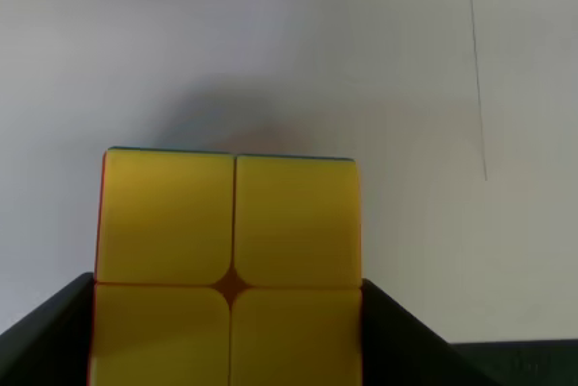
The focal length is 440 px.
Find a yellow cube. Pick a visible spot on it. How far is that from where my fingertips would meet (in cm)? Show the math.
Where the fingertips would meet: at (225, 283), depth ≈ 9.9 cm
Yellow cube: at (297, 192), depth ≈ 9.2 cm
Ahead = object depth - fingertip depth = 9.2 - 9.9 = -0.7 cm
Right of the fingertips ≈ 1.5 cm
Down from the fingertips ≈ -2.1 cm
Total distance = √(ahead² + right² + down²) = √((-0.7)² + 1.5² + (-2.1)²) = 2.7 cm
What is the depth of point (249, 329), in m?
0.086
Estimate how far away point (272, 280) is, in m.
0.088
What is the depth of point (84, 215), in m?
0.133
